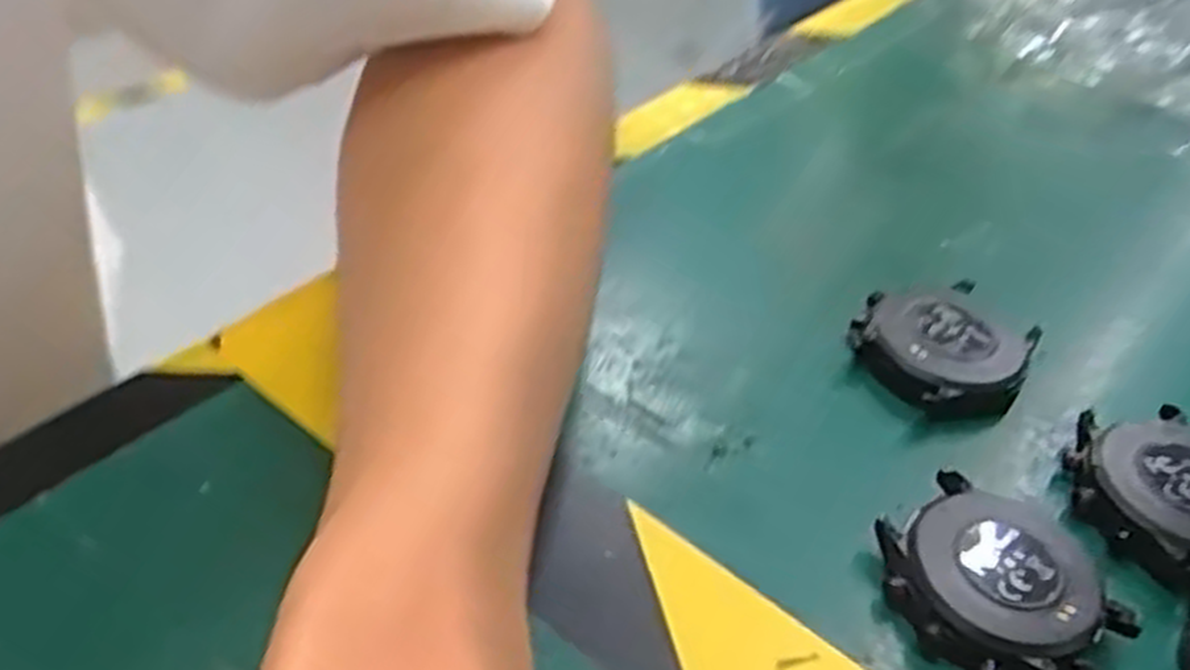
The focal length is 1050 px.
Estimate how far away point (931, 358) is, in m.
0.285
